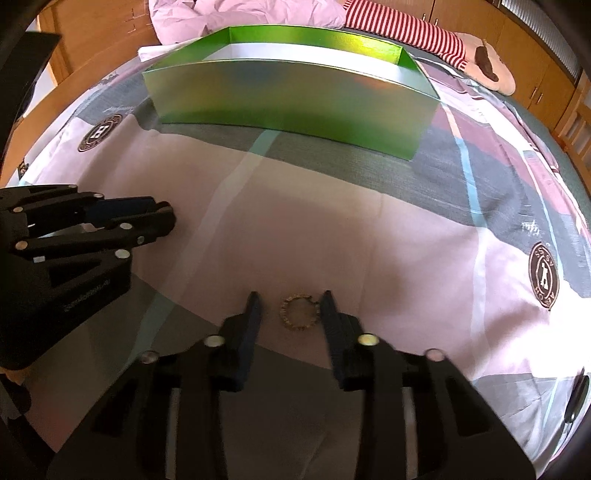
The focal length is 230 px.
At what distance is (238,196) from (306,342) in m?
0.11

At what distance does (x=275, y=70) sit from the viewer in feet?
0.46

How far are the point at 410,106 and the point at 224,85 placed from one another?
15.6 centimetres

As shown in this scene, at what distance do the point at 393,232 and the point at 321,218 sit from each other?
5.3 centimetres

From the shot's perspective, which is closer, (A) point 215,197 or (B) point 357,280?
(B) point 357,280

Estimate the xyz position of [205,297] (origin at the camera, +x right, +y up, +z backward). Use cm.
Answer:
(-5.1, -3.4, -12.6)

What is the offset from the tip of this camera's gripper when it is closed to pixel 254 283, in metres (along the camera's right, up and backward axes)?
(-0.023, 0.011, -0.002)

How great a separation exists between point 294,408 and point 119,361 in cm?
11.3

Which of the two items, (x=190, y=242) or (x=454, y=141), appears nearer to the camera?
(x=190, y=242)

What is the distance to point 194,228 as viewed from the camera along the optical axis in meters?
0.15

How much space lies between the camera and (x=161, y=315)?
11.8cm

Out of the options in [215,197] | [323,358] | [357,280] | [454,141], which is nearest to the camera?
[323,358]

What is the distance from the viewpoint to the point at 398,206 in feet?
0.53

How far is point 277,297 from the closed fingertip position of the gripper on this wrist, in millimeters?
10

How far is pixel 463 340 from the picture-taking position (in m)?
0.11

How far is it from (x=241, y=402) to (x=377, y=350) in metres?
0.08

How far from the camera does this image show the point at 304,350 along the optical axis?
0.374ft

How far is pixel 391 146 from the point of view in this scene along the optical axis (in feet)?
0.58

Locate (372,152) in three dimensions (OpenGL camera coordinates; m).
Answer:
(0.073, 0.081, -0.188)

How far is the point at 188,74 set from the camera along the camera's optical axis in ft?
0.49

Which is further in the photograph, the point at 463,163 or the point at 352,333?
the point at 463,163

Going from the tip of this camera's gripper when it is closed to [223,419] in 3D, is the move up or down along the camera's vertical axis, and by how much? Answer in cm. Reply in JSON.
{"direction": "down", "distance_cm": 6.2}

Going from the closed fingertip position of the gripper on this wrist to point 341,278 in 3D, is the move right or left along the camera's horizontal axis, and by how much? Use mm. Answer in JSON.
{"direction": "right", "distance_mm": 28}

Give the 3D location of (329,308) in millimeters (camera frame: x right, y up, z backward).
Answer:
(18, -33, -106)

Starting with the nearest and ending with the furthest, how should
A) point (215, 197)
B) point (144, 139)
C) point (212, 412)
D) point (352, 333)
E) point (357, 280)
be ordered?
point (212, 412)
point (352, 333)
point (357, 280)
point (215, 197)
point (144, 139)

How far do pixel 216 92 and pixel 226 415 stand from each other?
0.24 meters

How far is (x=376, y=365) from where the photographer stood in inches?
2.50
